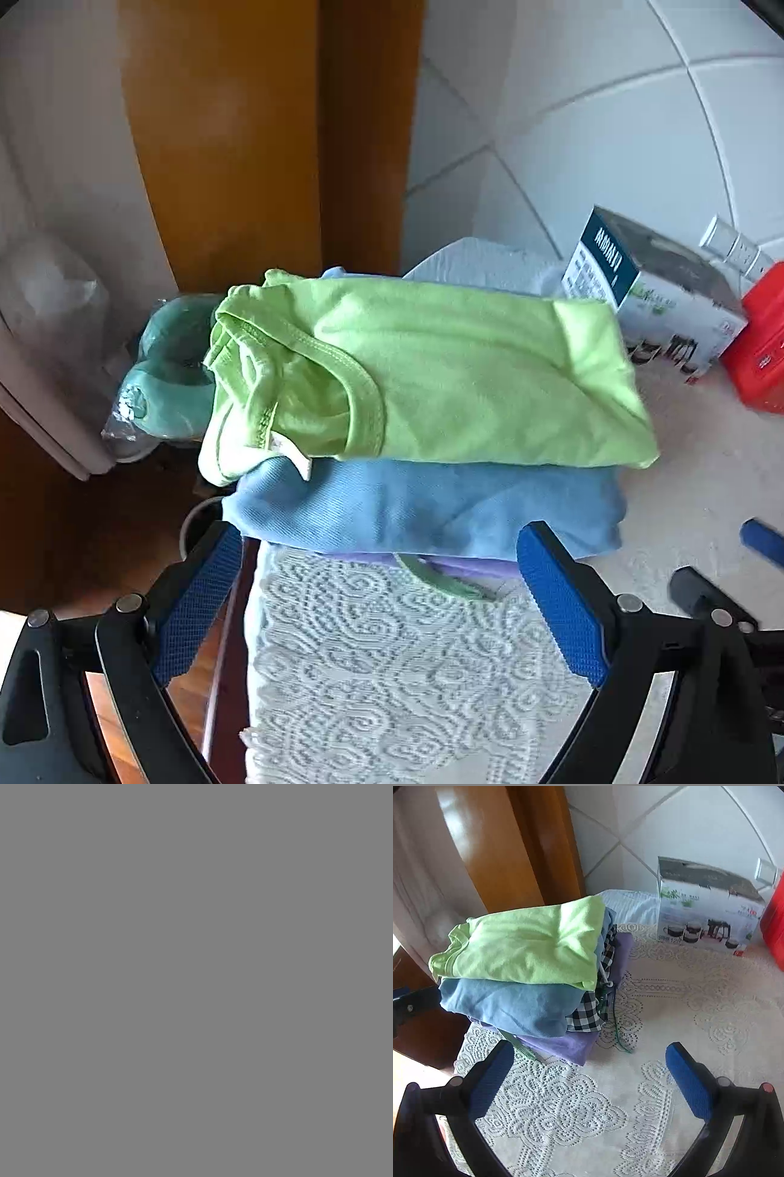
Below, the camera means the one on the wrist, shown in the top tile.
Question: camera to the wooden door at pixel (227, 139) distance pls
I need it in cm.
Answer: 41.6 cm

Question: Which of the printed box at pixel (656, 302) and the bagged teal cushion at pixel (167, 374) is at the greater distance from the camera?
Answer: the bagged teal cushion

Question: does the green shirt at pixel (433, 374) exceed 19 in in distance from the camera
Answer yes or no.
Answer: no

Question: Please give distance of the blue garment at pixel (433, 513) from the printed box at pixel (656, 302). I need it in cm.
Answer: 35.5 cm

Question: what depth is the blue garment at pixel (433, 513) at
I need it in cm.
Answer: 19.2 cm

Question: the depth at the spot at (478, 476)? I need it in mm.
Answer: 201 mm

